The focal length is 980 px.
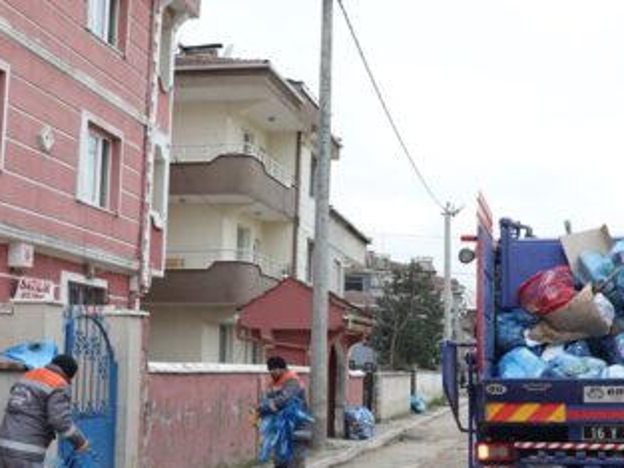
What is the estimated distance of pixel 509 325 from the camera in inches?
341

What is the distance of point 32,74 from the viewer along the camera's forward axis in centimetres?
1465

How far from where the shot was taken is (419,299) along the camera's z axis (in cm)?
5757

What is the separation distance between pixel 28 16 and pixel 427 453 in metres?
10.5

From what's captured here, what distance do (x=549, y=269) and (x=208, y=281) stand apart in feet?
58.7

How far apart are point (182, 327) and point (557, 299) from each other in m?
19.4

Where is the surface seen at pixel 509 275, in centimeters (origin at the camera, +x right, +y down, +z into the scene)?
(185, 39, 911)

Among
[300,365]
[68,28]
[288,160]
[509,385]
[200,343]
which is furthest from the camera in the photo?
[288,160]

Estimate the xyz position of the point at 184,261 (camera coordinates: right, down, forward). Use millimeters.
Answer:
(-3553, 794, 27812)

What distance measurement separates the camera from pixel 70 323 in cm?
947

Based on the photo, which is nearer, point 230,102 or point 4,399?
point 4,399

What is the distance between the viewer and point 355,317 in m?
20.6

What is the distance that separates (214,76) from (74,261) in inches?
481

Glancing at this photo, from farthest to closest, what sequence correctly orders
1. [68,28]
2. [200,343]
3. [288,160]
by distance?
[288,160] > [200,343] > [68,28]

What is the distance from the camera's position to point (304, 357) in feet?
64.7

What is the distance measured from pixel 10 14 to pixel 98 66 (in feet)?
8.68

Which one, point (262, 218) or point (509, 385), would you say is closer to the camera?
point (509, 385)

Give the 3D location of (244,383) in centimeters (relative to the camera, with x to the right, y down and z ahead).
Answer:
(-99, 219, 1442)

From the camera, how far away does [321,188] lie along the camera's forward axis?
18262 mm

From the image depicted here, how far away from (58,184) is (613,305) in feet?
31.3

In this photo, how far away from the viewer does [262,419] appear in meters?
11.0

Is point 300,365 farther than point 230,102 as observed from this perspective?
No

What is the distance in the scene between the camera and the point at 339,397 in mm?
20674
